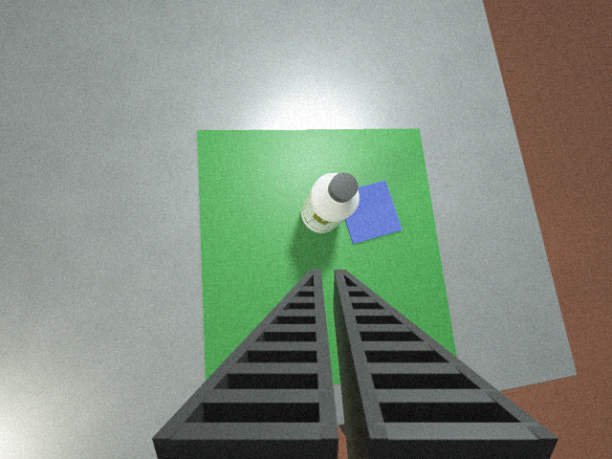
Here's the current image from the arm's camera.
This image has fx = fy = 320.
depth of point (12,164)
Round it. 16in.
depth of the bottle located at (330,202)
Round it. 14in.
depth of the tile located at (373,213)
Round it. 18in.
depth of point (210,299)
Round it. 16in.
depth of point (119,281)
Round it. 16in.
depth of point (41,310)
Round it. 15in.
